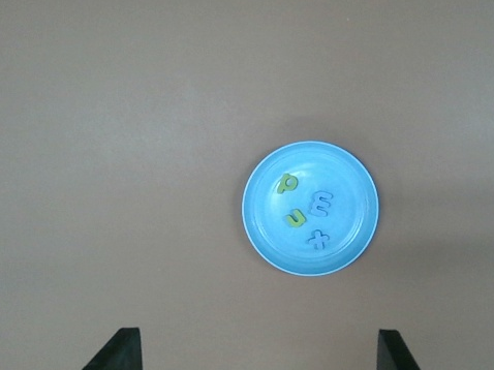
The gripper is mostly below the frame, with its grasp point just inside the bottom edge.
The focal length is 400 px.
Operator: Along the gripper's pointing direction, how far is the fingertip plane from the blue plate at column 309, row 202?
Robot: The gripper's remaining advance to be level with the blue plate is 446 mm.
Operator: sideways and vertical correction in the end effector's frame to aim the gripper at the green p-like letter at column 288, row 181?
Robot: In the tool frame, pointing the fingers straight at the green p-like letter at column 288, row 181 calls for a shift of 16 mm right and 53 mm up.
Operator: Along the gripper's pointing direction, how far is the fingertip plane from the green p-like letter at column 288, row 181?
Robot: To be level with the green p-like letter at column 288, row 181, the gripper must still advance 446 mm.
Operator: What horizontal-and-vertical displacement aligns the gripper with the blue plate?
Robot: Lining up the fingers on the blue plate means moving them 47 mm right and 21 mm up.
